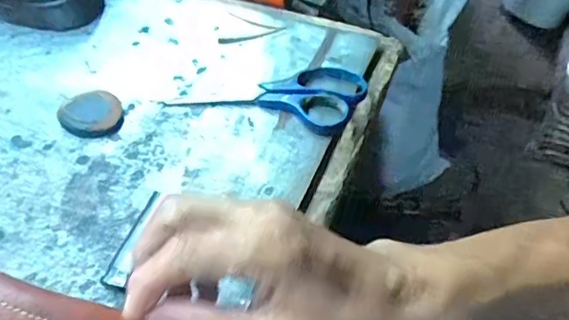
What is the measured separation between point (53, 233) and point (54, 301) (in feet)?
0.505

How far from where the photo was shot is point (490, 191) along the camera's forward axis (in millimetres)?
1527

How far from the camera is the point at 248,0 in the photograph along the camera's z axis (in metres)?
0.575

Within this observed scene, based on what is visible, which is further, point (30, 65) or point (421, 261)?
point (30, 65)

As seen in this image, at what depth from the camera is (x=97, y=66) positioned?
0.512 meters

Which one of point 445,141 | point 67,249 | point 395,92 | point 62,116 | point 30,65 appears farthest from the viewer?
point 445,141

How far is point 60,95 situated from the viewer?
1.585 feet

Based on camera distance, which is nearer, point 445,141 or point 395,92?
point 395,92

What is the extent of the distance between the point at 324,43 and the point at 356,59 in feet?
0.129

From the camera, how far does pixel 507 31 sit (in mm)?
1929

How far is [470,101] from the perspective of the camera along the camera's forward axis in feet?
5.561

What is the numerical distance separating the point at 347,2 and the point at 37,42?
601mm

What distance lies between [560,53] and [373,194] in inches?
36.42

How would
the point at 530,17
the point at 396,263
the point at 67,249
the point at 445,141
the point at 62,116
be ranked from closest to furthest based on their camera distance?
the point at 396,263
the point at 67,249
the point at 62,116
the point at 445,141
the point at 530,17

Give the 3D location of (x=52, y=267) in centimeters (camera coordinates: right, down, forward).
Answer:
(-16.7, 7.7, 37.7)

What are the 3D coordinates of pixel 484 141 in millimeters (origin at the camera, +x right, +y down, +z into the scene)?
(615, -58, 1618)

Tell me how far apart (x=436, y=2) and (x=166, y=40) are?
63.7 centimetres

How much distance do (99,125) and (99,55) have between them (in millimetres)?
106

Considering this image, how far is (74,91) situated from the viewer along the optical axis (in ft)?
1.601

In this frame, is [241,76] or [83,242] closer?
[83,242]

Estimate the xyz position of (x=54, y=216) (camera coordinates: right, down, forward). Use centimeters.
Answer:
(-17.7, 4.4, 40.4)

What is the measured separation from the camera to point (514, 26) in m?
1.957

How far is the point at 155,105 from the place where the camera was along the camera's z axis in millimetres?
474
